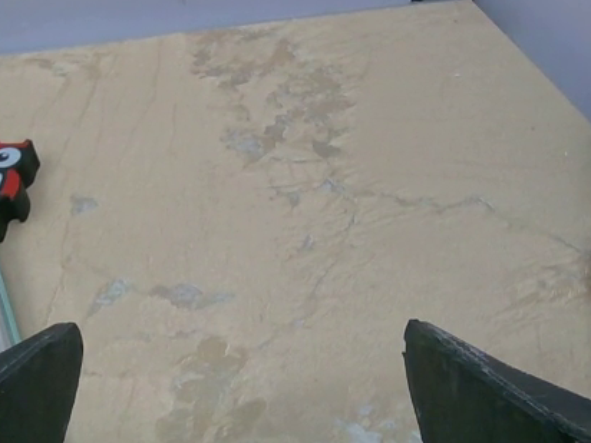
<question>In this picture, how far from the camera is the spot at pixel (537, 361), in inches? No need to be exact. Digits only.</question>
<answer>11</answer>
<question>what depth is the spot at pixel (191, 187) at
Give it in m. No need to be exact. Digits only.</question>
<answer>0.34</answer>
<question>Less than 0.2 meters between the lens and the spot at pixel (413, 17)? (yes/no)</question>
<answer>No</answer>
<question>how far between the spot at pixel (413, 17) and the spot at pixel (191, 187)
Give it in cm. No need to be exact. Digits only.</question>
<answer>26</answer>
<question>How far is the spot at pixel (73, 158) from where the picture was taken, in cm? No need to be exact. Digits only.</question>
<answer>35</answer>
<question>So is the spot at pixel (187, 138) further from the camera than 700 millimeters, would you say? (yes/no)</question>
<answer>No</answer>
